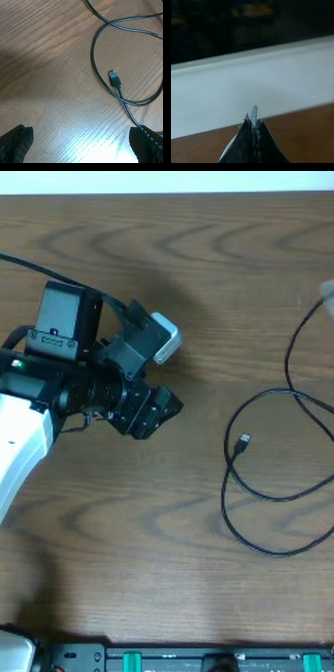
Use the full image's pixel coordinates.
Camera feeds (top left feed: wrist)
<question>Distance from the jaw tips to the plug near <114, 78> along the approach axis? (Unit: inches) No need to be exact.</question>
<answer>7 inches</answer>
<question>does the tool need to go right to center on the plug near <114, 78>
(yes/no)</question>
<answer>yes</answer>
